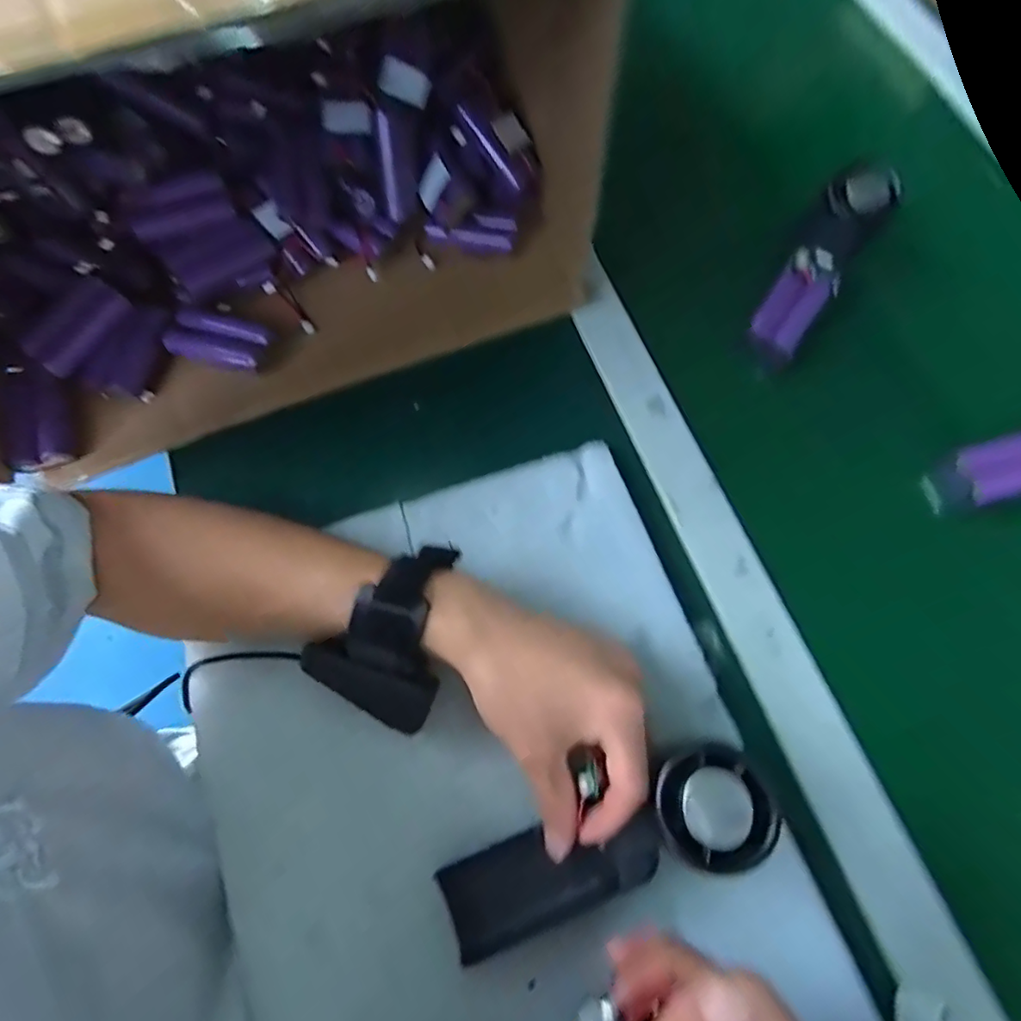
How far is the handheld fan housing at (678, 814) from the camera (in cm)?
26.8
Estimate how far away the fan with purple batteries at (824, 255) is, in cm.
42.1
